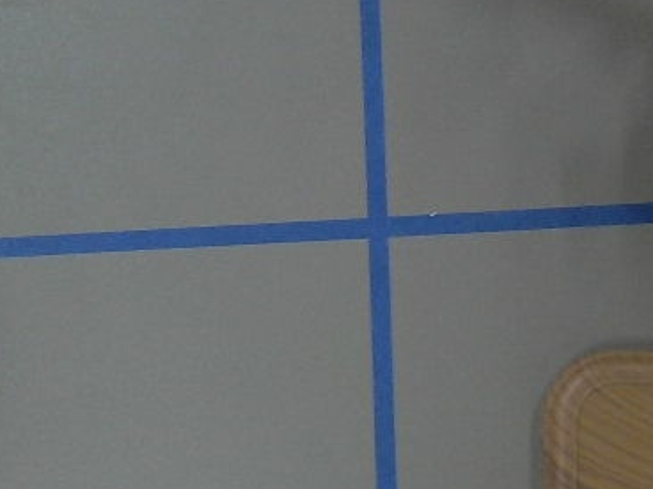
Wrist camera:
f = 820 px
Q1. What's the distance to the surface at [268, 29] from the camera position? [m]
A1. 0.423 meters

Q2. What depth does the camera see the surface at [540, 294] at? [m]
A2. 0.389 meters

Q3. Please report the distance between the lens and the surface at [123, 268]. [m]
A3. 0.422 meters

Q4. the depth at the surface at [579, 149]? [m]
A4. 0.393 meters

